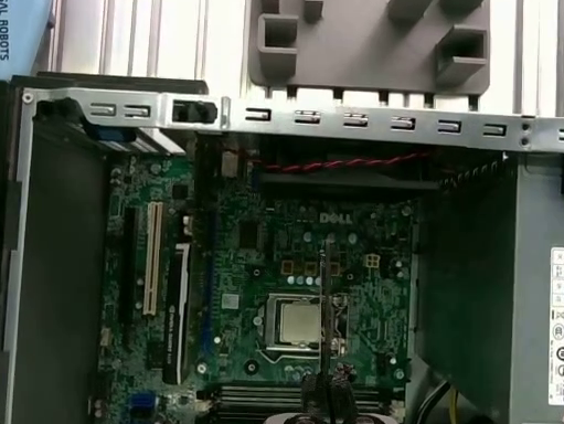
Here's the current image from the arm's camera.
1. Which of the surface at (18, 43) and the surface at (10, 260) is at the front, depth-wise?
the surface at (10, 260)
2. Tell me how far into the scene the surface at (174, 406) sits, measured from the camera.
around 0.341 meters
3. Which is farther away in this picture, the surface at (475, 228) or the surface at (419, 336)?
the surface at (419, 336)
